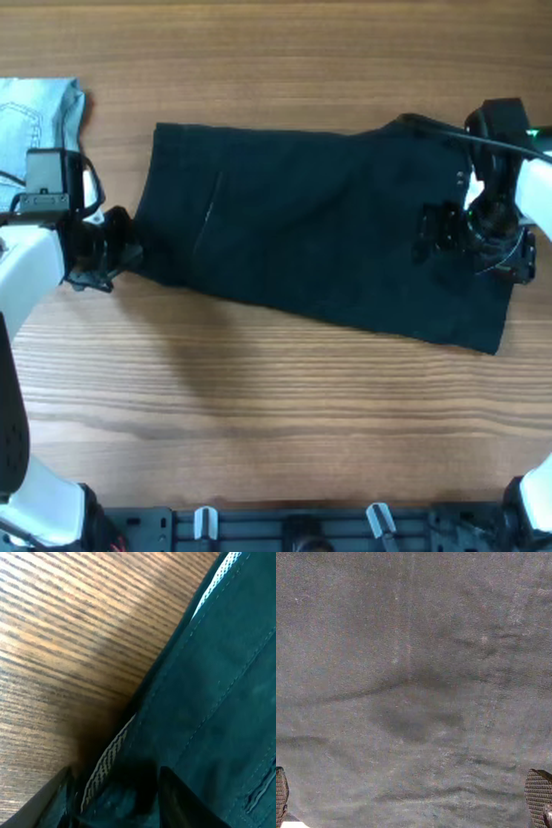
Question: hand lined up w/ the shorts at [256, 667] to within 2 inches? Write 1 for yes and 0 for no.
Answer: 0

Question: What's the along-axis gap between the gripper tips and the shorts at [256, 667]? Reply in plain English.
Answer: 1.7 inches forward.

